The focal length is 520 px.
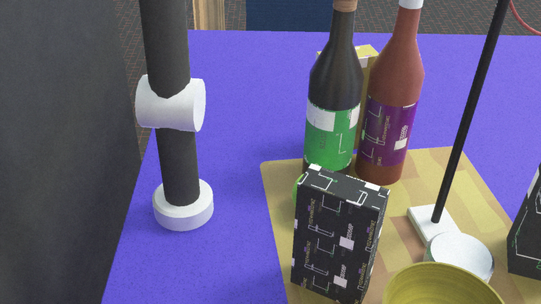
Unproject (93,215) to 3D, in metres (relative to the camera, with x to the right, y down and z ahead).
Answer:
(-0.369, 0.133, 1.093)

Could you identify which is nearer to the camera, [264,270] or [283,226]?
[264,270]

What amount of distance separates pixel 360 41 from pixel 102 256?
29.94 inches

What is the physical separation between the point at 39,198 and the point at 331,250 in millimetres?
489

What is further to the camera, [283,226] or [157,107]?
[283,226]

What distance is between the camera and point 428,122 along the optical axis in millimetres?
968

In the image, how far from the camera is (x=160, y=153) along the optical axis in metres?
0.684

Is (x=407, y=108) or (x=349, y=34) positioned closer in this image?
(x=349, y=34)

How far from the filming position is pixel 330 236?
0.592 m

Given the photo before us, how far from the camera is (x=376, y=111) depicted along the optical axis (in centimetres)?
75.0

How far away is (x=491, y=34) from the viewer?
0.562 meters

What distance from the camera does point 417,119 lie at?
0.973 m

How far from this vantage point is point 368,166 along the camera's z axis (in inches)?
32.00

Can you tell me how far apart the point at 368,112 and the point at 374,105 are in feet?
0.067

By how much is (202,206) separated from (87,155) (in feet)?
1.382

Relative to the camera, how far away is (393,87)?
715mm

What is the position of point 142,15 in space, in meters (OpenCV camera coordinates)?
(-0.140, -0.150, 0.573)
